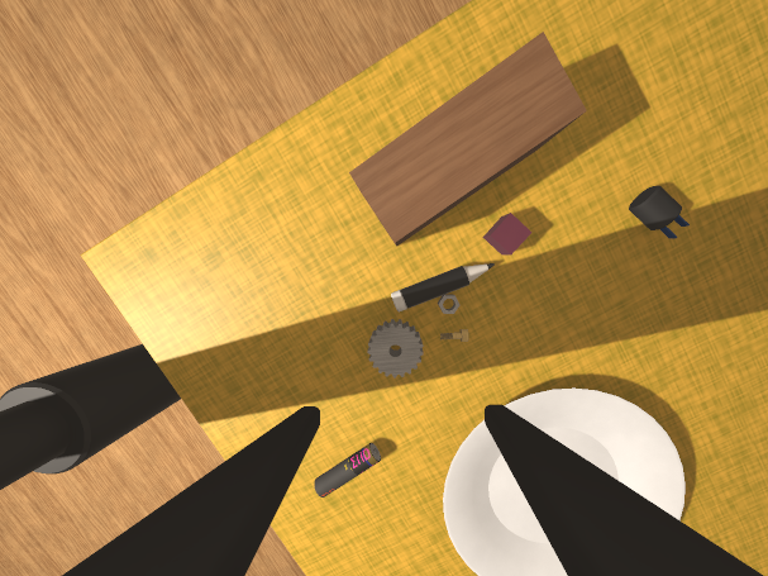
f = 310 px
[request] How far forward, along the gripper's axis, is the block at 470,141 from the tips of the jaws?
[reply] 3.2 in
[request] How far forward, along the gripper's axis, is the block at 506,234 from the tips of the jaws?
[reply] 5.1 in
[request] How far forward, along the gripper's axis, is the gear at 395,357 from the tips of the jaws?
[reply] 5.5 in
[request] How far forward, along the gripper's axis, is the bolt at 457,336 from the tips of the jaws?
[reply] 5.9 in
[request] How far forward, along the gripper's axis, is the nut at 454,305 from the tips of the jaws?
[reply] 5.9 in
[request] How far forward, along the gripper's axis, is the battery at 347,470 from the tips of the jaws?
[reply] 5.8 in
